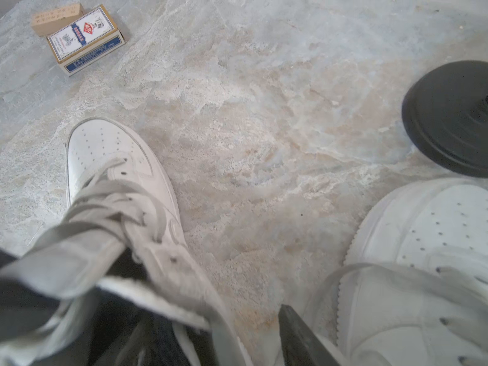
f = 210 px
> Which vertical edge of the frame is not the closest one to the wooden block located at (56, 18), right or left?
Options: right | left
right
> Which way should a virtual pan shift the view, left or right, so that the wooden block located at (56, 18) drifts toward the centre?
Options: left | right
left
